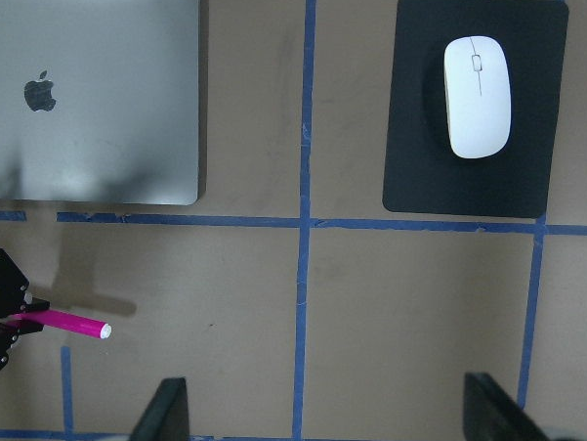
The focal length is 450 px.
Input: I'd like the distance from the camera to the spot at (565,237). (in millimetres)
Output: 464
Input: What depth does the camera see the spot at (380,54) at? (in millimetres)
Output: 437
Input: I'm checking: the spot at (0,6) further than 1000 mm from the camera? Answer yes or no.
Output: No.
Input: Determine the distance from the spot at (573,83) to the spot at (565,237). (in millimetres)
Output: 152
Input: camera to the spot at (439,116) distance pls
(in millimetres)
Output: 446
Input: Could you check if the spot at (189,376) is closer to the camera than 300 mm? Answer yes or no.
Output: No.
